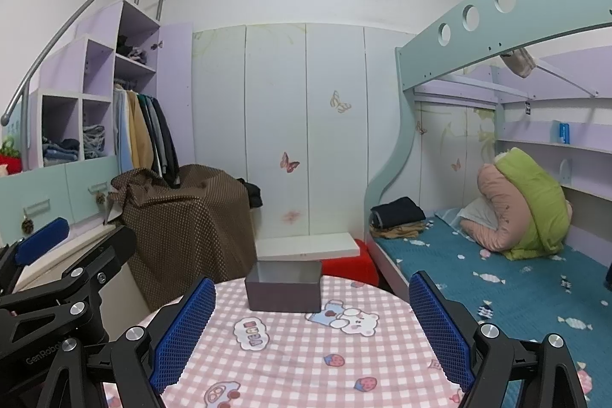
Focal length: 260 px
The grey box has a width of 0.142 m.
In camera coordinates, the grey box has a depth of 0.473 m.
